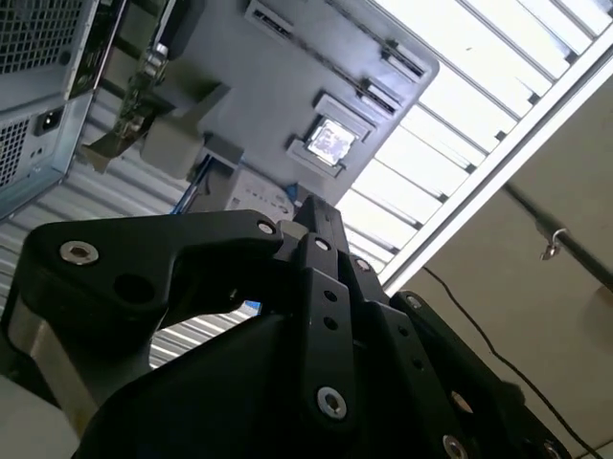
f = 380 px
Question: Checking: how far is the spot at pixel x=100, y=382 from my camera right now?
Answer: 6.3 cm.

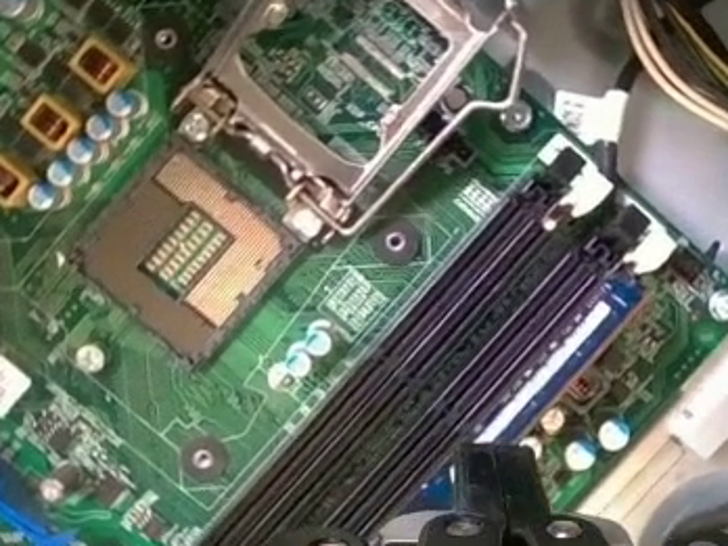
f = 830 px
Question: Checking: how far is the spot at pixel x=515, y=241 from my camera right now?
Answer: 20.0 cm.

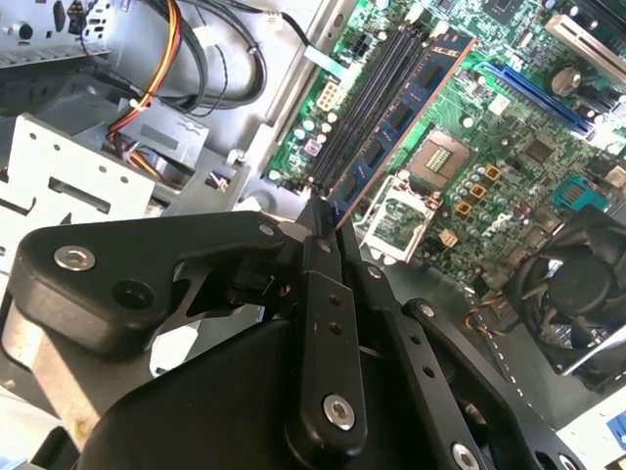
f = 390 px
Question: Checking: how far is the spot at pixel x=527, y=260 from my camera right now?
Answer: 31.0 cm.

